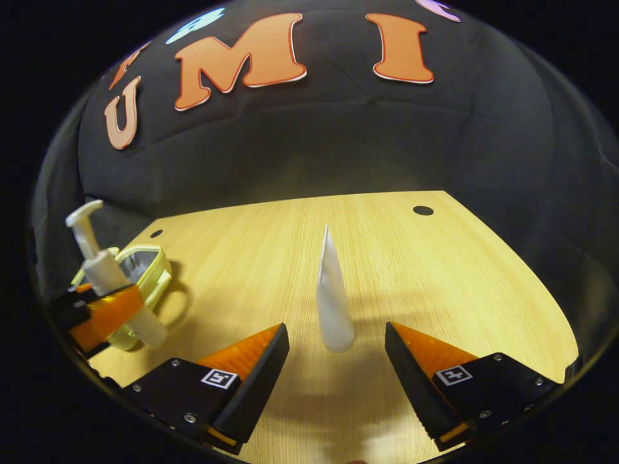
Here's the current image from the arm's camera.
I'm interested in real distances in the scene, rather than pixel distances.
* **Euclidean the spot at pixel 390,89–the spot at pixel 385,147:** 18 centimeters
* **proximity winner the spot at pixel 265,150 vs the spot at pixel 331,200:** the spot at pixel 265,150
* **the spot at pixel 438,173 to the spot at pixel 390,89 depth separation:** 16 centimeters
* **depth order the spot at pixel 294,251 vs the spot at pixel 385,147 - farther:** the spot at pixel 385,147
